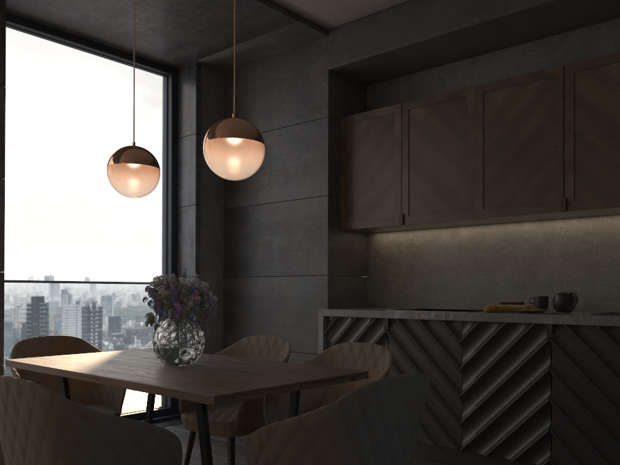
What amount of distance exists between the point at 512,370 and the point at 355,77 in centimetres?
259

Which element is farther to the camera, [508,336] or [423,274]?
[423,274]

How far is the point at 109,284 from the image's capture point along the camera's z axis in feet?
15.9

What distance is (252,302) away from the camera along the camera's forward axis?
512cm

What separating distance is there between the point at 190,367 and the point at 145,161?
0.97m

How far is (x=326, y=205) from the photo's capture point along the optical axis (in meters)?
4.65

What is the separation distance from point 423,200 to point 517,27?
122 centimetres

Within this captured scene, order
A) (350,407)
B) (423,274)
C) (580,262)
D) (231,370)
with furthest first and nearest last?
(423,274), (580,262), (231,370), (350,407)

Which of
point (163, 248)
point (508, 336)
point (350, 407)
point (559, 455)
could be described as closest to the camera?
point (350, 407)

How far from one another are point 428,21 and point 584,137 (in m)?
1.31

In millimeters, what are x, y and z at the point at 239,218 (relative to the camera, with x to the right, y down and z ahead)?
(-603, -119, 5296)

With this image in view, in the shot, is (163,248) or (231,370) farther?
(163,248)

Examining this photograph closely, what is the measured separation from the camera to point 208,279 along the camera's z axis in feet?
17.2

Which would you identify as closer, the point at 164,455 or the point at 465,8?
the point at 164,455

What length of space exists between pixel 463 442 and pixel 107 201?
10.5ft

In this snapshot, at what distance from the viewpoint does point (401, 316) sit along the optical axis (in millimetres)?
4003

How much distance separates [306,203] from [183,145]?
1297 mm

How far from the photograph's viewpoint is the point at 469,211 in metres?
4.01

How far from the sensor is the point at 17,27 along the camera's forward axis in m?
4.49

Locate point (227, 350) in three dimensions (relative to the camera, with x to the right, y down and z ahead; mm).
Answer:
(-462, 660, 3404)

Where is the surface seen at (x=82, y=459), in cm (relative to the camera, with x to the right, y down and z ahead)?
(-63, 63, 167)

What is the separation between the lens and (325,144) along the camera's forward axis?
4706 mm

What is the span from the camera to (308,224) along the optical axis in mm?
4766
